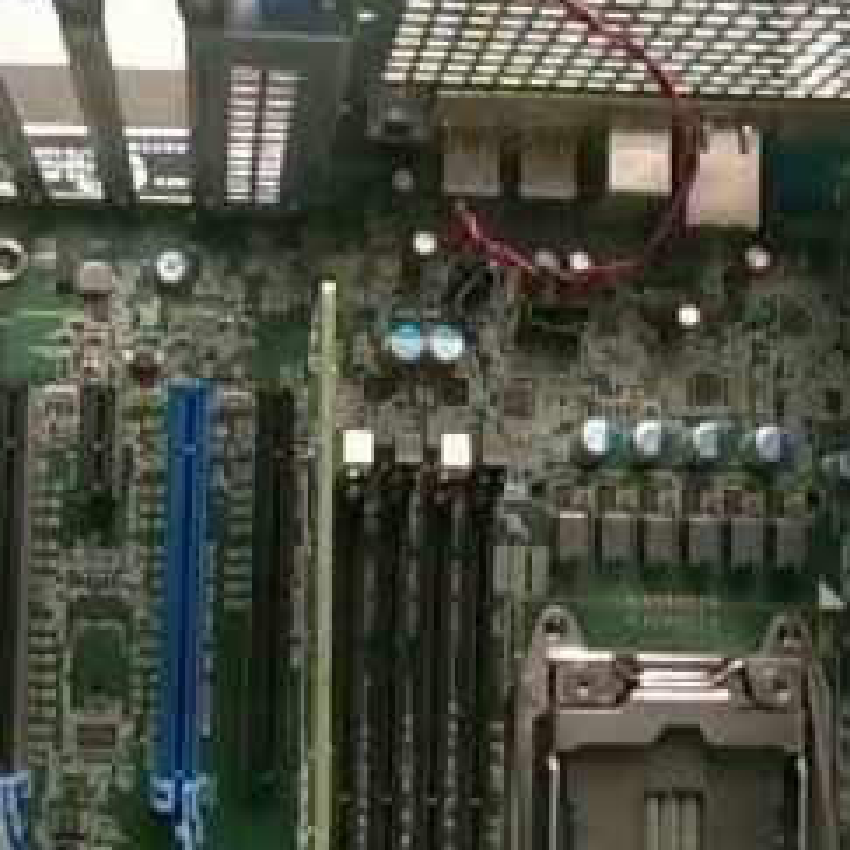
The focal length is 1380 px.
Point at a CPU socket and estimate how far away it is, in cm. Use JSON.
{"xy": [666, 806], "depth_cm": 32.1}
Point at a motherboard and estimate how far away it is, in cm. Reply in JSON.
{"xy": [218, 603], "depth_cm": 32.5}
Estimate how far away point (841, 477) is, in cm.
32.9
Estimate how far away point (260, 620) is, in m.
0.320
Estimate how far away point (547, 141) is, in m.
0.317
